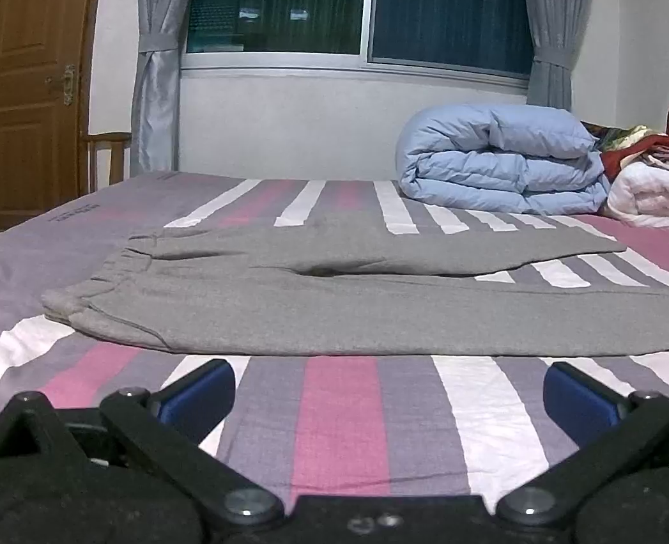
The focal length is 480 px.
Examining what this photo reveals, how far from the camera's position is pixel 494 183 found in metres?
1.094

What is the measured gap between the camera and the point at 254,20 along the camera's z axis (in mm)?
1852

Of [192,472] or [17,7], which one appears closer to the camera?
[192,472]

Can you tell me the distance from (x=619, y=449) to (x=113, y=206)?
1055 mm

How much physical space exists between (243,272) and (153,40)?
5.246 feet

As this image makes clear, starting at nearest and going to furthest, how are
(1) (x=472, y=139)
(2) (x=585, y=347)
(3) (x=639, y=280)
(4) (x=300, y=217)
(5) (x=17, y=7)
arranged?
(2) (x=585, y=347) → (3) (x=639, y=280) → (4) (x=300, y=217) → (1) (x=472, y=139) → (5) (x=17, y=7)

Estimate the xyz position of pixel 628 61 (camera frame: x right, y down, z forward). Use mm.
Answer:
(1347, -986, 1756)

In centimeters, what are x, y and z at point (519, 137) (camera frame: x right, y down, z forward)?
(44.0, -32.4, 105.8)

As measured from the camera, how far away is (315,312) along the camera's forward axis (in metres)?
0.479

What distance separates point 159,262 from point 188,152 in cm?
147.5

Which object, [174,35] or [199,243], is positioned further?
[174,35]

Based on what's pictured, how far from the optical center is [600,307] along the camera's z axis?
1.640 feet

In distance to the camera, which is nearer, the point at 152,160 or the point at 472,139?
the point at 472,139

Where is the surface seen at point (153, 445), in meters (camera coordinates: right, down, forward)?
(-0.032, 0.030, 0.075)

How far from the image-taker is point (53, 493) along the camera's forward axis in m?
0.057

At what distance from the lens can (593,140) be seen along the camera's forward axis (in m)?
1.027

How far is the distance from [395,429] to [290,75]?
184.8 centimetres

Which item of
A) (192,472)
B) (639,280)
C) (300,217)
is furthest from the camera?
(300,217)

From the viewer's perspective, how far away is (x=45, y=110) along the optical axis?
181.2cm

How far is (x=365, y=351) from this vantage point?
0.400 meters

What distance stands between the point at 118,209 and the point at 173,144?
1026mm

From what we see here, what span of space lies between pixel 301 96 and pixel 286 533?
2004 mm

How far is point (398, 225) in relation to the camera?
0.864 metres
